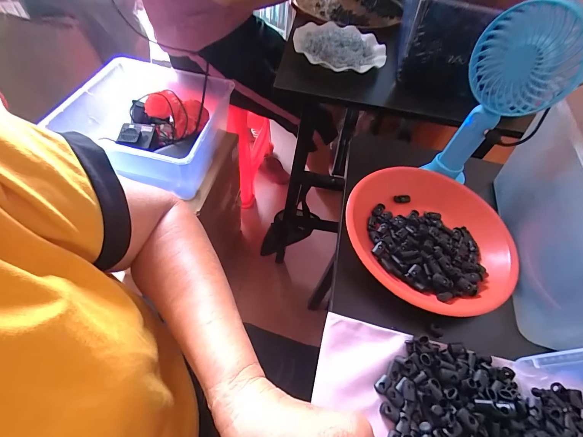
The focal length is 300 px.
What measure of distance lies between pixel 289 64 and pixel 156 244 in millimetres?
430

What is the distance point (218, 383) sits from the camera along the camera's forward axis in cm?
20.5

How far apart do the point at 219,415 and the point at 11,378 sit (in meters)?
0.115

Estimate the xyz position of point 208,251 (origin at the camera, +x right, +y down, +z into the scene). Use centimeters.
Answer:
(-8.4, 3.3, 29.9)

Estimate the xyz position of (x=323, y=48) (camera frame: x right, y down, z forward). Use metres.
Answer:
(0.062, -0.328, 0.570)

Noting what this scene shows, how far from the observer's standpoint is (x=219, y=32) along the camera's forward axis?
0.792 m

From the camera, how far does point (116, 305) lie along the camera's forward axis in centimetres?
22.7

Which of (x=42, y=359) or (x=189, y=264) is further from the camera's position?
(x=189, y=264)

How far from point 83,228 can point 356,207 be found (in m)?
0.266

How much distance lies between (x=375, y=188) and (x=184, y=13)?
724 millimetres

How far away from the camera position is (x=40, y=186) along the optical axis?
19.0 cm

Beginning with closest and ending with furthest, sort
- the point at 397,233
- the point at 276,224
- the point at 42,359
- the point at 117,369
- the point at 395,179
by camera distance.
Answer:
the point at 42,359 → the point at 117,369 → the point at 397,233 → the point at 395,179 → the point at 276,224

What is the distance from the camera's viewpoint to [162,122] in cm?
79.0

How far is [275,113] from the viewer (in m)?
0.938

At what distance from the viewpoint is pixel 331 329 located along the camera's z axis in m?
0.285

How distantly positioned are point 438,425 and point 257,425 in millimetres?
160

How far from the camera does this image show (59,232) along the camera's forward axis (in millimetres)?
199

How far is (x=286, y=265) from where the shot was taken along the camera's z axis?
3.674ft

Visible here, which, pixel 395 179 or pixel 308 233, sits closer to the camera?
pixel 395 179

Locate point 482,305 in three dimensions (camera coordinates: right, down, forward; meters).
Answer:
(0.191, 0.087, 0.297)

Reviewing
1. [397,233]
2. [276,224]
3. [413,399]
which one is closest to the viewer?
[413,399]

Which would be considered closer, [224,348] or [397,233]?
[224,348]

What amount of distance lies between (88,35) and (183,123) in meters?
0.831
